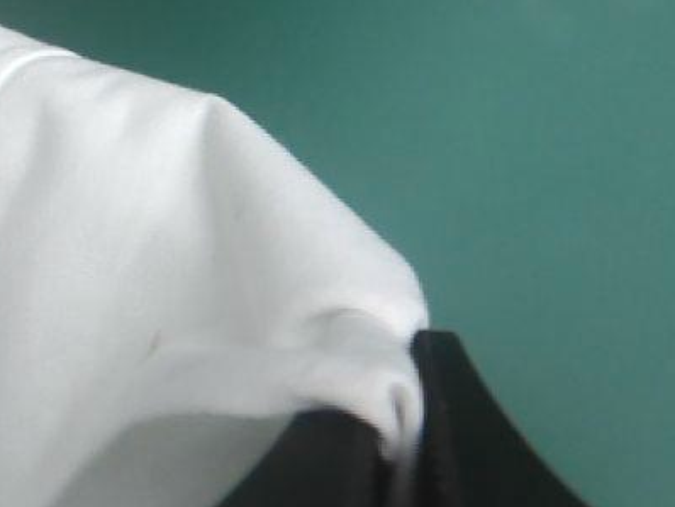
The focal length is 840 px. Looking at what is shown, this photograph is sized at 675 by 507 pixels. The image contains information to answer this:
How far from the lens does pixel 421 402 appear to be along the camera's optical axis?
98 millimetres

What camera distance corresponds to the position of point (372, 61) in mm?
215

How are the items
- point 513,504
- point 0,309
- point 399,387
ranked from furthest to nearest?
point 0,309 > point 399,387 > point 513,504

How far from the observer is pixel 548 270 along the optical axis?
0.21 m

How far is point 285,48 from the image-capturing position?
21.5cm

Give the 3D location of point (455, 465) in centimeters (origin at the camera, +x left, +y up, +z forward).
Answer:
(-1.2, -2.1, 8.5)

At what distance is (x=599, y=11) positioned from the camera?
0.715 ft

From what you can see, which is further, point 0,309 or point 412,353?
point 0,309

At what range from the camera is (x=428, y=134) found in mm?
212

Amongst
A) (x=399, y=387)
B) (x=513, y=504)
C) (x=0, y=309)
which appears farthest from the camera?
(x=0, y=309)

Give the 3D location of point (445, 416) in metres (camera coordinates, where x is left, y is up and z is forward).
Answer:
(-0.012, -0.018, 0.094)

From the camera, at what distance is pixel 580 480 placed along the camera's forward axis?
19.9cm

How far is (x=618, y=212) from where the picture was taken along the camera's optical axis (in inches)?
8.26

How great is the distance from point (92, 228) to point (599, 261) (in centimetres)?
12.0

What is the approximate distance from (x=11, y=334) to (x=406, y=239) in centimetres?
9.0

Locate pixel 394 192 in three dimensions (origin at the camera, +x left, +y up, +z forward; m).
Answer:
(-0.014, 0.015, 0.210)

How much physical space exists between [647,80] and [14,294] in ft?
0.53

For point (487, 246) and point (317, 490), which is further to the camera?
point (487, 246)

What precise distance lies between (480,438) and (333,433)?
16mm

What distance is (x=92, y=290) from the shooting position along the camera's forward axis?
0.584 feet

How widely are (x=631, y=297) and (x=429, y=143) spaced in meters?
0.06

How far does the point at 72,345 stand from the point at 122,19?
87 mm

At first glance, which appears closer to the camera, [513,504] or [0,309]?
[513,504]
